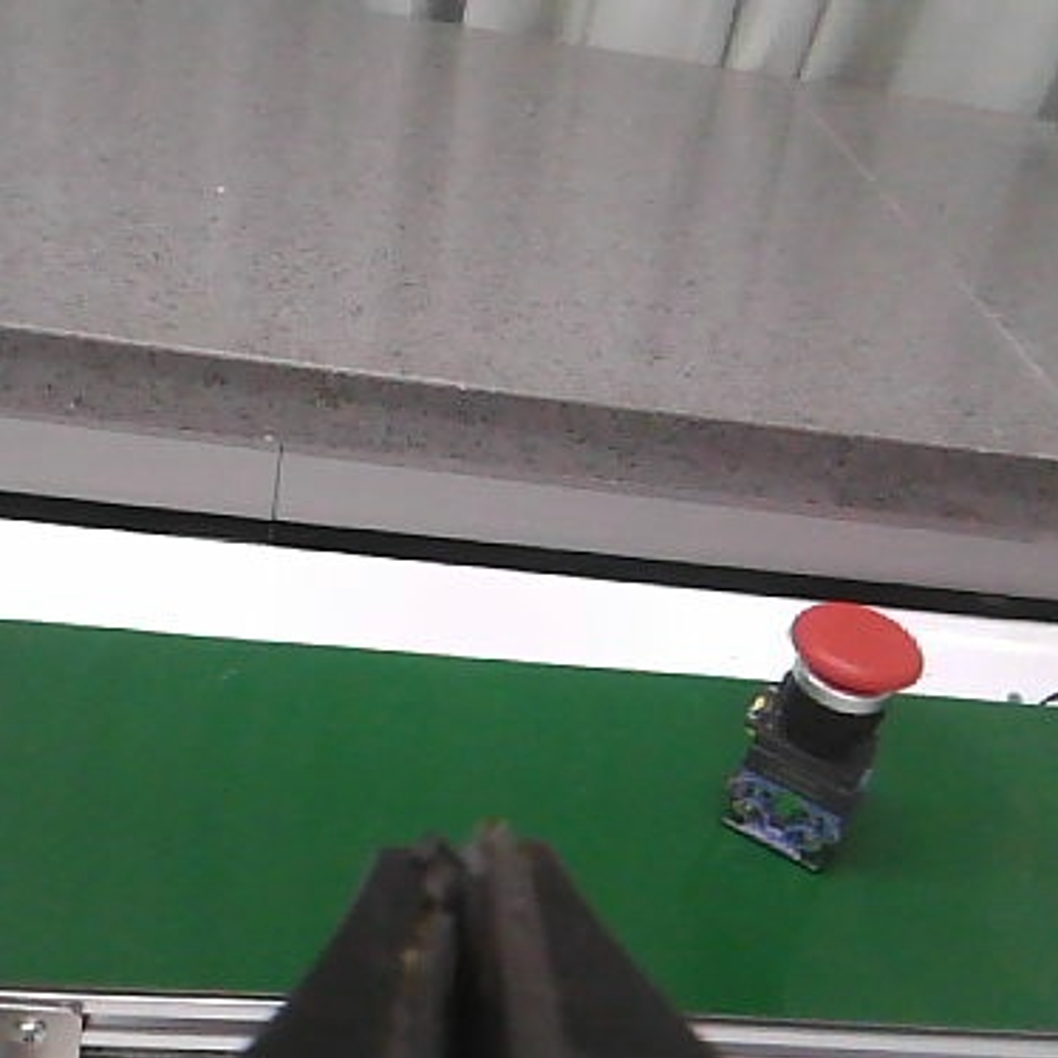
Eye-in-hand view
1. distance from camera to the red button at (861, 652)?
Maybe 40.5 centimetres.
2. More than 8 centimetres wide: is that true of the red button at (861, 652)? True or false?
False.
